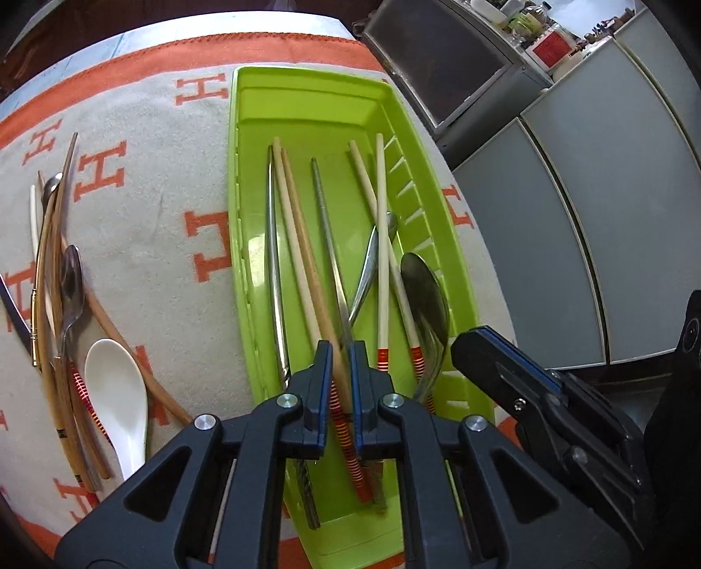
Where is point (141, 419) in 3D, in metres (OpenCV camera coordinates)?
(-0.102, 0.073, 0.093)

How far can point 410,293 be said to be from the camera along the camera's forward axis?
159mm

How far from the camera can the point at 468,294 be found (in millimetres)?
135

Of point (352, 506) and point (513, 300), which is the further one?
point (513, 300)

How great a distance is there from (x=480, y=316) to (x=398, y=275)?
0.088 m

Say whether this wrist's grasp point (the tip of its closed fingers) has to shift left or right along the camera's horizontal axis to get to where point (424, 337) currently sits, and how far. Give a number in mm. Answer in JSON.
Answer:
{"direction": "right", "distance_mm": 49}

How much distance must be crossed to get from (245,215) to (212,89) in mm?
134

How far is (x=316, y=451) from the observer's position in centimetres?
6.6

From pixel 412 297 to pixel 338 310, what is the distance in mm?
45

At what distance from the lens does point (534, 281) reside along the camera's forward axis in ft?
1.583

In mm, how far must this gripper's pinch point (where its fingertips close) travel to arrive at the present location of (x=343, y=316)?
21

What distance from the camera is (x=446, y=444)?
6.4cm

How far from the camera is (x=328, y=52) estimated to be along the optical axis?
0.231 meters

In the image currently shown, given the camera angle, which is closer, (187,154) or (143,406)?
(143,406)

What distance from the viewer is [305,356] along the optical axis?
14.1 cm

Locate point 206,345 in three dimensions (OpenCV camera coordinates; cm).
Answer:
(-7.3, 3.7, 12.6)

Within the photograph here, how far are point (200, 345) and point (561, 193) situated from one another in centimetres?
60.3

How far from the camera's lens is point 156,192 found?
13.5 centimetres

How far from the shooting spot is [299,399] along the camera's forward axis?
80 millimetres

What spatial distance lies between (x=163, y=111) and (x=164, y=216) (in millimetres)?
101

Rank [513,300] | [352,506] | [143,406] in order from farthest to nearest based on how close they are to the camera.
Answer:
1. [513,300]
2. [352,506]
3. [143,406]

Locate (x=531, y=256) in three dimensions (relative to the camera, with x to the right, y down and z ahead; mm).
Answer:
(405, -41, 481)

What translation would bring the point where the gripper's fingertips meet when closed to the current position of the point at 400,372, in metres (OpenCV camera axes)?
(0.035, 0.025, 0.026)

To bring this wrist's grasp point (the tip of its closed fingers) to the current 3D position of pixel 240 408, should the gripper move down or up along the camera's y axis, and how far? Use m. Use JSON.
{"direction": "down", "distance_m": 0.036}

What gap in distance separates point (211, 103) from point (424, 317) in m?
0.223

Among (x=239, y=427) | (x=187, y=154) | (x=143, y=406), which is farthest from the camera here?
(x=187, y=154)

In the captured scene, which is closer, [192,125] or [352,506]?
[352,506]
